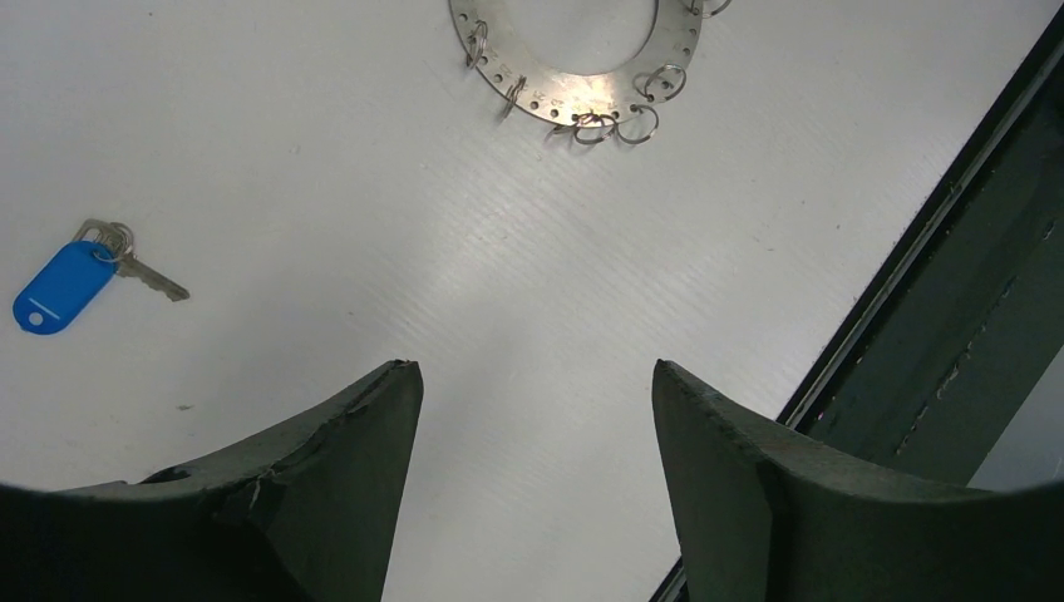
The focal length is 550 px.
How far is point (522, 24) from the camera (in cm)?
28.2
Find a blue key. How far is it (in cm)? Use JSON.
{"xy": [75, 275], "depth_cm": 24.2}
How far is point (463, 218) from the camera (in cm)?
28.2
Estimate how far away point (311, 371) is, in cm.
27.1
